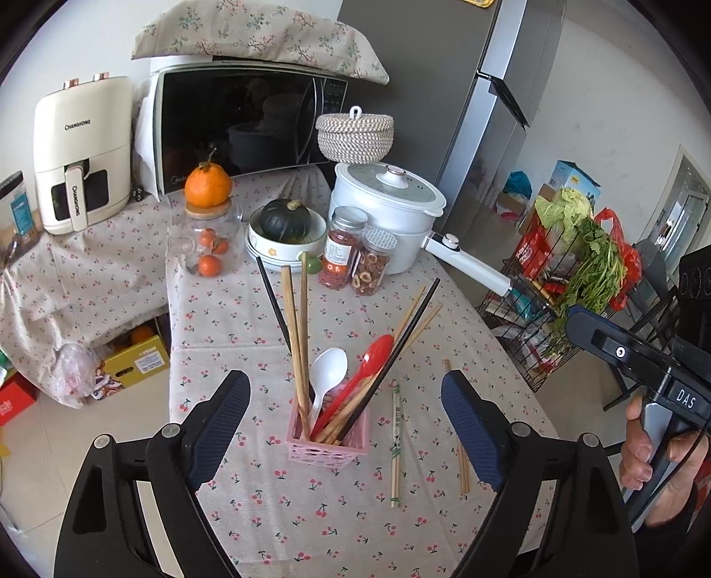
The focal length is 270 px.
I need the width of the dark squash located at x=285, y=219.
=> 100 millimeters
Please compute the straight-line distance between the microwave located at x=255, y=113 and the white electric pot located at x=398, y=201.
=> 356 millimeters
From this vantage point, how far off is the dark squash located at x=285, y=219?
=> 475 millimeters
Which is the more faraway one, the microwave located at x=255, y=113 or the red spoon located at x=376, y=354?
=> the microwave
